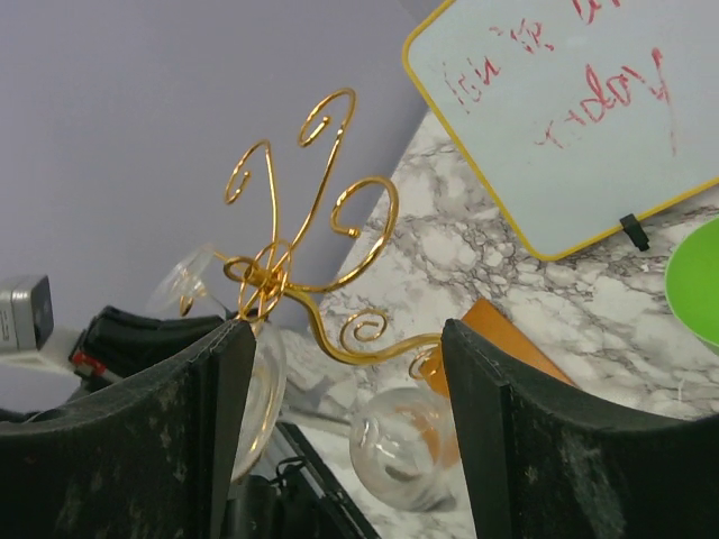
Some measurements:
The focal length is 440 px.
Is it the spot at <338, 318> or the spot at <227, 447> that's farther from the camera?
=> The spot at <338, 318>
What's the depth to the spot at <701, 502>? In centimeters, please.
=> 3.9cm
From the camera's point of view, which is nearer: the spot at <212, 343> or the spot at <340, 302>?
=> The spot at <212, 343>
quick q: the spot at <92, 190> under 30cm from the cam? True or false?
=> False
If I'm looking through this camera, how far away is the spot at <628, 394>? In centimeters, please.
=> 39.2cm
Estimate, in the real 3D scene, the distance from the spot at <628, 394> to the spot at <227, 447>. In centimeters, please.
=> 39.2cm
